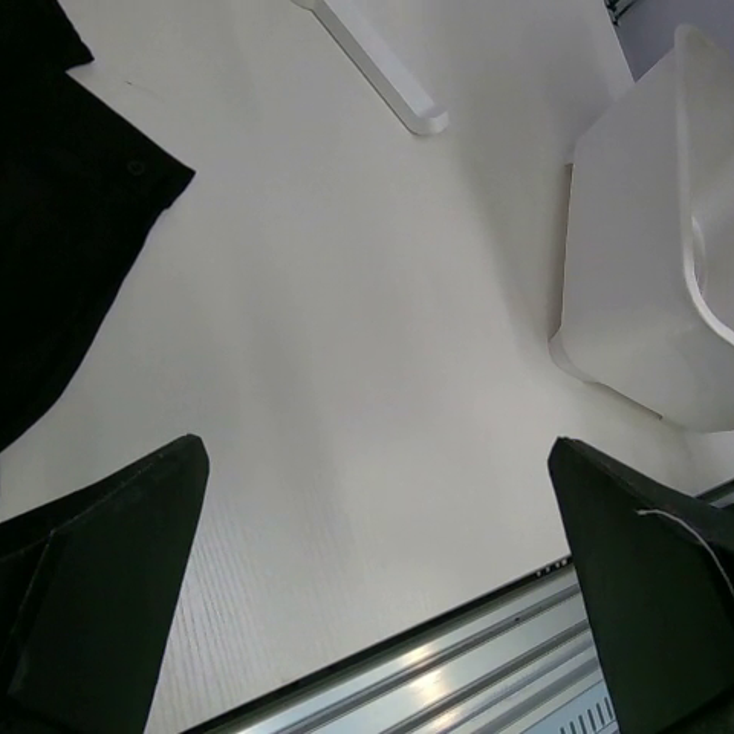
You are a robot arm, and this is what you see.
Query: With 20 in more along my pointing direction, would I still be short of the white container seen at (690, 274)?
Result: no
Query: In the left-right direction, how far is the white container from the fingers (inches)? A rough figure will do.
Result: right: 9 in
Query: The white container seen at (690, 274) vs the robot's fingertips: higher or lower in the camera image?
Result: higher
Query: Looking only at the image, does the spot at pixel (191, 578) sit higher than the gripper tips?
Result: no
